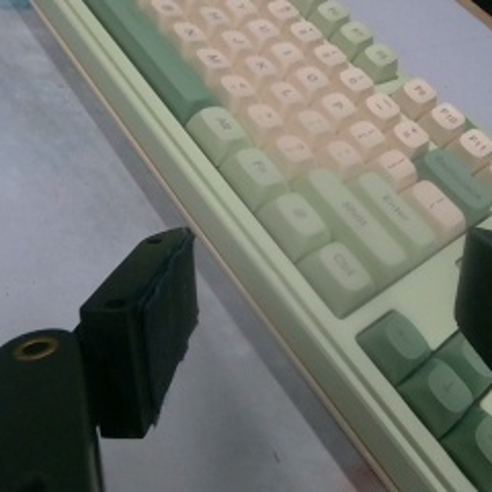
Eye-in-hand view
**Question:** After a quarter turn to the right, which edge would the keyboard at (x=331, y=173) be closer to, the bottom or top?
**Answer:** bottom

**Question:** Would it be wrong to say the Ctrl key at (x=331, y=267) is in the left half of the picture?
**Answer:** yes

